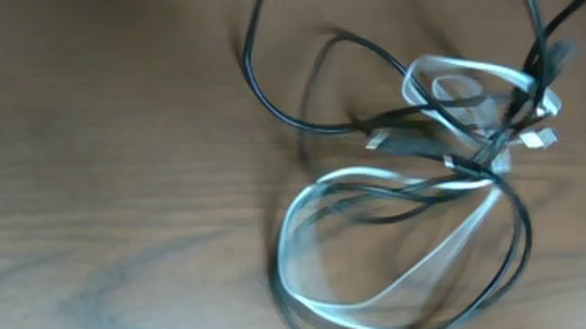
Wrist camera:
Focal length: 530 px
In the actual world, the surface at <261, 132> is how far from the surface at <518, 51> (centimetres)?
24.4
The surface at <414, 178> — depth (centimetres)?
40.4
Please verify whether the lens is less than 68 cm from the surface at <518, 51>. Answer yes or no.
Yes
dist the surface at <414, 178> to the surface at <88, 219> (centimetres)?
23.3
